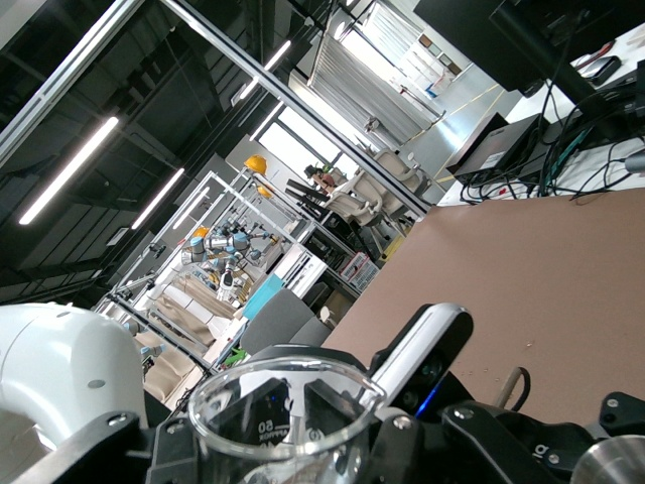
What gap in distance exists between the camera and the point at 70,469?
3.39 inches

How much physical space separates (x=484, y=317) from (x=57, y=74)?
1318 millimetres

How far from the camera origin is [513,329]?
60.0 centimetres

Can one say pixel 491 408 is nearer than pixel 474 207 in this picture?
Yes

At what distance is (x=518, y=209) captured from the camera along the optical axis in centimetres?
83.5

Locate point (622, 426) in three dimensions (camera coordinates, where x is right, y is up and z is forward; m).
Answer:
(0.157, -0.096, 0.205)

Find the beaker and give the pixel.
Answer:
[287, 417]

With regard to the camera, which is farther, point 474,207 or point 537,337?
point 474,207

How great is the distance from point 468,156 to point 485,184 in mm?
276

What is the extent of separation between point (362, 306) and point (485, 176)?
531mm

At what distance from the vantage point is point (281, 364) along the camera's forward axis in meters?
0.136

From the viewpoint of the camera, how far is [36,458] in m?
0.304

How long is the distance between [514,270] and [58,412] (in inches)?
27.07

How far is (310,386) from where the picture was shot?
13.0cm

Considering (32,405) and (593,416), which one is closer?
(32,405)

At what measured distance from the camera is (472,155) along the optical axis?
1202mm

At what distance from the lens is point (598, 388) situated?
427 mm

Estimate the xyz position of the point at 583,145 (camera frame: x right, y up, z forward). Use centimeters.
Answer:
(52.5, 19.9, 78.6)
